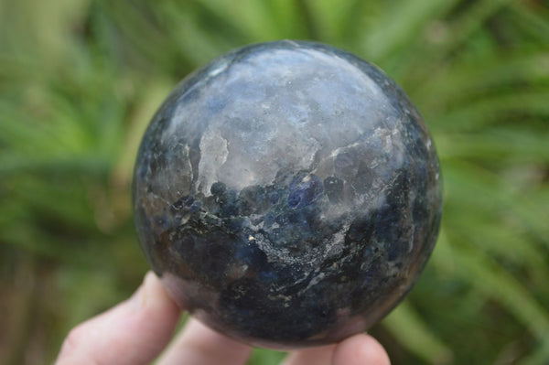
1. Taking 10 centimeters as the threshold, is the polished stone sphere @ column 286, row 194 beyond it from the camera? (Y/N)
Y
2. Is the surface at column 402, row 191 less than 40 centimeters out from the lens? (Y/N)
Y
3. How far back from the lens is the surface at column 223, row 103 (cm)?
about 26.0 centimeters
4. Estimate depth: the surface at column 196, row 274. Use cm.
about 26.1 centimeters
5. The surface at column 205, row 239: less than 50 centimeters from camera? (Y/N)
Y
